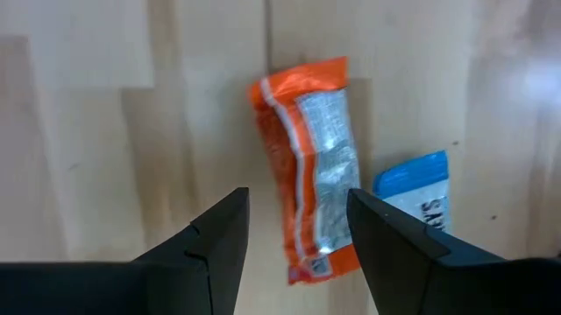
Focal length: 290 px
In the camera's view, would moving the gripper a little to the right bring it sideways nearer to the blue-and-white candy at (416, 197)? Yes
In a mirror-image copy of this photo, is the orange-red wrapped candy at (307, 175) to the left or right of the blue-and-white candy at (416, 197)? Right
